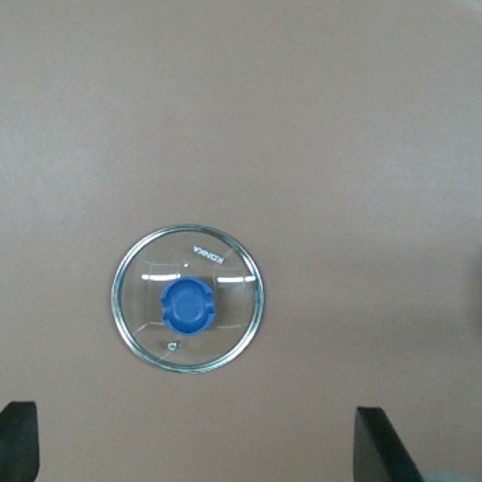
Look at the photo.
> Check whether the end effector's approach axis comes within 3 centimetres of the lid.
no
> How far ahead of your fingertips is the lid, counting only the way the gripper faces? Reply in plain English.
I'd say 40.3 centimetres.
